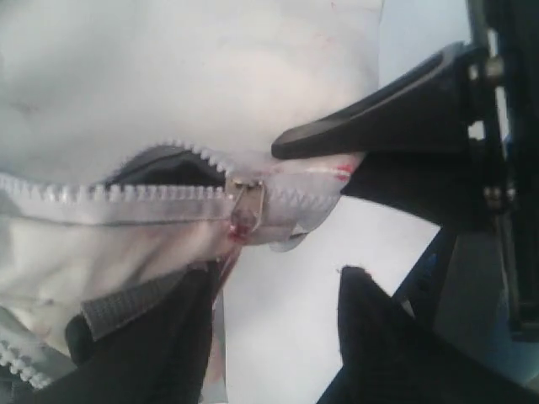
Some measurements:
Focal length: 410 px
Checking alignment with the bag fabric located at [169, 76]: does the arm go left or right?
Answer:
left
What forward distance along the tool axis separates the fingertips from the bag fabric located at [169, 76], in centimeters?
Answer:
17.2
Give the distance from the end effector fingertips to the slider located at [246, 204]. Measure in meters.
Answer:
0.028
